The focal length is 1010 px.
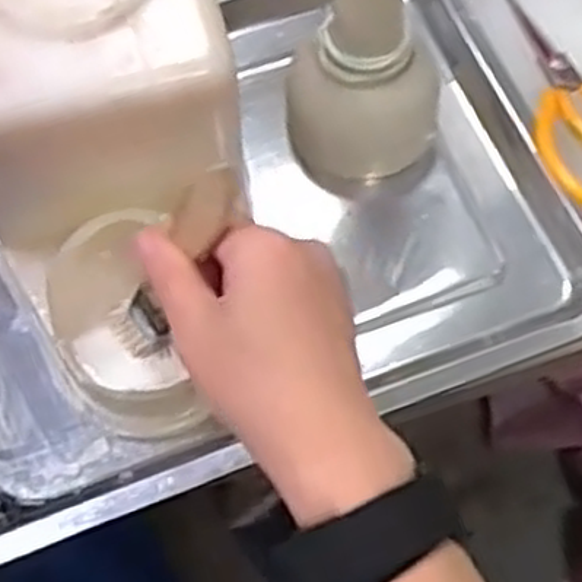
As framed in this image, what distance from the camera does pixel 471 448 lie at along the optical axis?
4.366 feet

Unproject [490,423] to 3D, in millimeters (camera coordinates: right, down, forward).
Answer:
(254, 167, 1301)

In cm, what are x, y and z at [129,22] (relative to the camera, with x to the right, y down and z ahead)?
(-6.9, -11.4, 42.4)

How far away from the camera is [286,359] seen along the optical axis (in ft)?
1.148

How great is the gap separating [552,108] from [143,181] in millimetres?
254

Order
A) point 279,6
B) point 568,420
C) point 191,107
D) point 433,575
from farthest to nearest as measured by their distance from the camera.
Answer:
1. point 568,420
2. point 279,6
3. point 191,107
4. point 433,575

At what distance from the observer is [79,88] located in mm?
418

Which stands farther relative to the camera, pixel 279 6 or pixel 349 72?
pixel 279 6

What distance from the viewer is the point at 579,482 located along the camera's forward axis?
4.210 ft

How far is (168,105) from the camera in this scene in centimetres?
42.3

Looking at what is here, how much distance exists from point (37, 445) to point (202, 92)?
0.208m

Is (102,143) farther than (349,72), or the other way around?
(349,72)

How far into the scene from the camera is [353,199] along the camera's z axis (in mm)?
601

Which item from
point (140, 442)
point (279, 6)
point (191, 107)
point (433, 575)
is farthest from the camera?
point (279, 6)

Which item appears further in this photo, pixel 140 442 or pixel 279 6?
pixel 279 6

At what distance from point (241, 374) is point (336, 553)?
2.59 inches

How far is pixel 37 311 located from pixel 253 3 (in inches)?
9.72

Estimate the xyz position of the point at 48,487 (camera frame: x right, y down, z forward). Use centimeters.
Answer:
(-12.0, 9.7, 51.6)

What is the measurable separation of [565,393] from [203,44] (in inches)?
34.56

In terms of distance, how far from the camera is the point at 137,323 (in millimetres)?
448

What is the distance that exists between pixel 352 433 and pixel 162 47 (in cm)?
18.3

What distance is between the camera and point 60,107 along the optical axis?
1.364 feet

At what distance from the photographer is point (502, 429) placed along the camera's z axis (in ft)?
4.151
